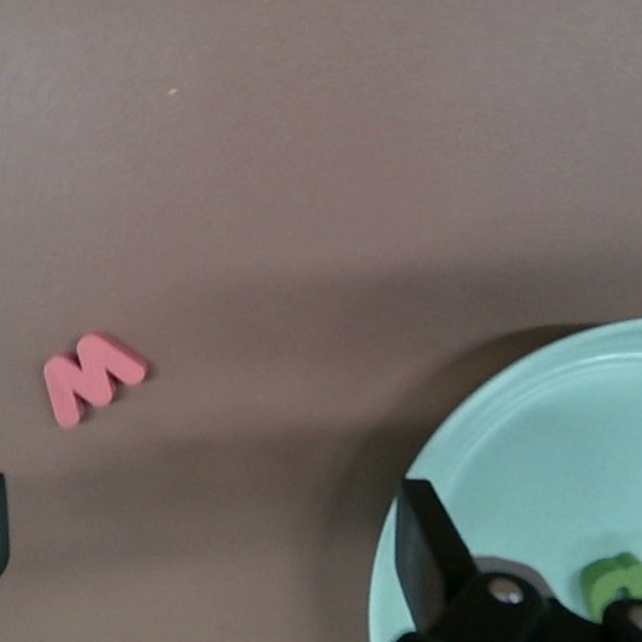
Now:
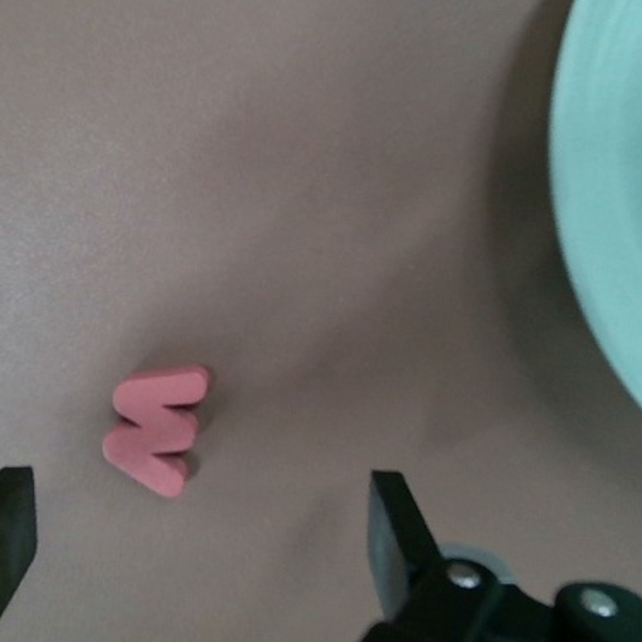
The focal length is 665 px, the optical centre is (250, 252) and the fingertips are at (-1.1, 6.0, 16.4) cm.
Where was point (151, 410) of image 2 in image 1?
[96, 365]
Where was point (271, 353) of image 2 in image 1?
[184, 394]
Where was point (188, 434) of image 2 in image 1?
[106, 397]
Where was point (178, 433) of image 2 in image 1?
[100, 392]
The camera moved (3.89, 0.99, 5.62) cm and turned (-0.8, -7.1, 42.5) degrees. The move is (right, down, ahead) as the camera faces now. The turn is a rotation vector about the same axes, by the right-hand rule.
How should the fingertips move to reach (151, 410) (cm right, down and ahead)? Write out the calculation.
Match in image 1: (96, 365)
Lens distortion: small
Corrected for the turn = (96, 365) rotated by (0.8, 7.1, -42.5) degrees = (285, 399)
Disparity in x = 285 - 151 = 134 px
Pixels from centre = 285 - 250 = 35 px
Depth = (focal length × move right - pixels from centre × move ahead) / disparity = (665 × 3.89 - 35 × 5.62) / 134 = (2586.85 - 196.7) / 134 = 2390.15 / 134 = 17.8 cm
Right of the camera = (x - centre x) × depth / focal length = (151 - 250) × 17.8 / 665 = -2.6 cm
Down from the camera = (y - centre y) × depth / focal length = (410 - 252) × 17.8 / 665 = 4.2 cm
Offset = (right, down, depth) - fingertips = (-2.6, 4.2, 17.8) - (-1.1, 6.0, 16.4) = (-1.5, -1.8, 1.4) cm
If I closed now, would that point be between the fingertips? no
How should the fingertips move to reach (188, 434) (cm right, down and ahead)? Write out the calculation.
Match in image 1: (106, 397)
Lens distortion: small
Corrected for the turn = (106, 397) rotated by (0.8, 7.1, -42.5) degrees = (314, 416)
Disparity in x = 314 - 188 = 126 px
Pixels from centre = 314 - 250 = 64 px
Depth = (focal length × move right - pixels from centre × move ahead) / disparity = (665 × 3.89 - 64 × 5.62) / 126 = (2586.85 - 359.68) / 126 = 2227.17 / 126 = 17.7 cm
Right of the camera = (x - centre x) × depth / focal length = (188 - 250) × 17.7 / 665 = -1.7 cm
Down from the camera = (y - centre y) × depth / focal length = (434 - 252) × 17.7 / 665 = 4.8 cm
Offset = (right, down, depth) - fingertips = (-1.7, 4.8, 17.7) - (-1.1, 6.0, 16.4) = (-0.6, -1.2, 1.3) cm
If I closed now, would that point be between the fingertips? maybe
